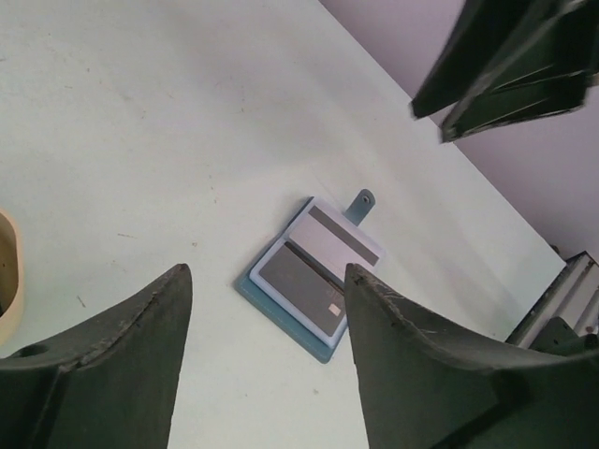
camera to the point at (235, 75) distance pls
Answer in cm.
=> About 53 centimetres
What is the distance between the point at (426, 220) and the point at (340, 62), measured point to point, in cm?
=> About 33 centimetres
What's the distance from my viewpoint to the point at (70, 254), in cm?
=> About 30 centimetres
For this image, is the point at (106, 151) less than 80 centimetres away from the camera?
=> Yes
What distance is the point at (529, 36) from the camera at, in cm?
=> About 22 centimetres
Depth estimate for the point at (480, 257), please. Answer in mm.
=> About 546 millimetres
